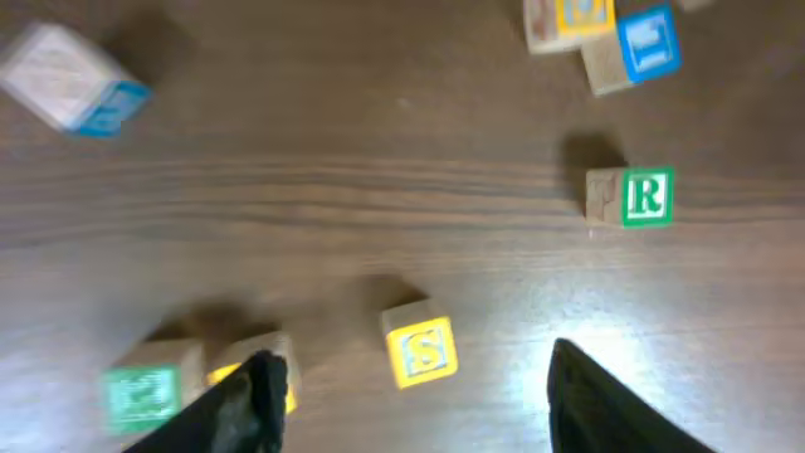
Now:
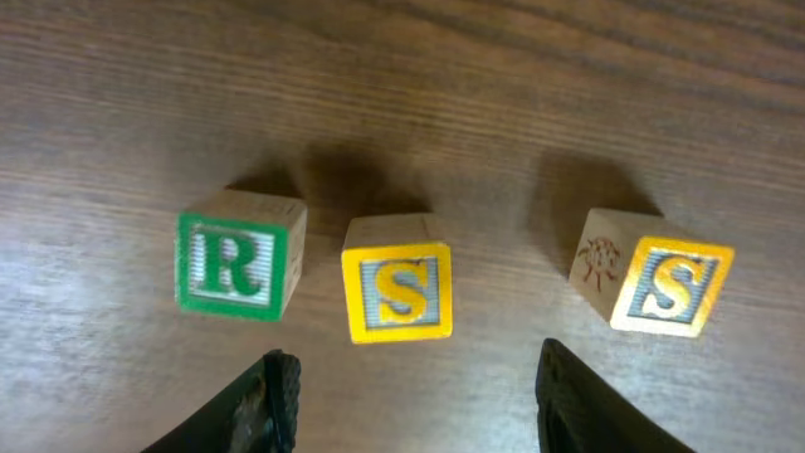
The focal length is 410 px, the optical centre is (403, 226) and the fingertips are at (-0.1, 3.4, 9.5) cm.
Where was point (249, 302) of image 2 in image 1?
[158, 417]
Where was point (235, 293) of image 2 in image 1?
[148, 414]
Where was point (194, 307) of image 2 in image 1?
[122, 430]
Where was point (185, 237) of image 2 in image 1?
[110, 384]
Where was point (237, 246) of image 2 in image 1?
[146, 382]
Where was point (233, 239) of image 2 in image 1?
[144, 378]
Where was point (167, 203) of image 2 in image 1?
[96, 363]
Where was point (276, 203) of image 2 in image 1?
[173, 346]
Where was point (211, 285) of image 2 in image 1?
[131, 412]
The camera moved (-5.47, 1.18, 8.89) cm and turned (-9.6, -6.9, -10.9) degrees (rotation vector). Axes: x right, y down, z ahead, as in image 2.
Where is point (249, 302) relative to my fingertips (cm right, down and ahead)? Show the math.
Match in image 1: (158, 417)
Lens distortion: small, but the shift is too small to rely on once the turn is undone
Estimated depth ≈ 11.8 cm
Right of the camera = (x − centre x) × depth / focal length = (249 − 403) × 11.8 / 410 = -4.4 cm
Down from the camera = (y − centre y) × depth / focal length = (302 − 226) × 11.8 / 410 = 2.2 cm
Offset = (right, down, depth) − fingertips = (-4.4, 2.2, 11.8) − (-0.1, 3.4, 9.5) = (-4.3, -1.2, 2.3) cm
Between the fingers? no
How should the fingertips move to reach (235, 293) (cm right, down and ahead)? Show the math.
Match in image 1: (148, 414)
Lens distortion: small, but the shift is too small to rely on once the turn is undone
Estimated depth ≈ 11.7 cm
Right of the camera = (x − centre x) × depth / focal length = (235 − 403) × 11.7 / 410 = -4.8 cm
Down from the camera = (y − centre y) × depth / focal length = (293 − 226) × 11.7 / 410 = 1.9 cm
Offset = (right, down, depth) − fingertips = (-4.8, 1.9, 11.7) − (-0.1, 3.4, 9.5) = (-4.7, -1.5, 2.2) cm
Between the fingers? no
